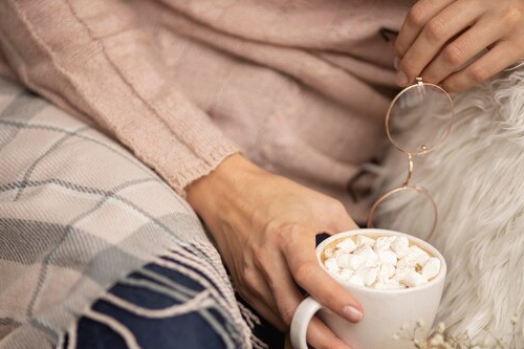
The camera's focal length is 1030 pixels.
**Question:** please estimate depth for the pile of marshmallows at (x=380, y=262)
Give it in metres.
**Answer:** 0.693 metres

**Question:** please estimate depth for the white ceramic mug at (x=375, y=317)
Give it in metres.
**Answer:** 0.677 metres

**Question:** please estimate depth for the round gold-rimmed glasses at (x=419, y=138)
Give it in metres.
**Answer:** 0.823 metres

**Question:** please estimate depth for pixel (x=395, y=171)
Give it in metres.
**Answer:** 0.850 metres

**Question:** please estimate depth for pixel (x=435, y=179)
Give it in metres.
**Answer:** 0.806 metres

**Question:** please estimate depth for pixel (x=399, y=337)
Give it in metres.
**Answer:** 0.676 metres

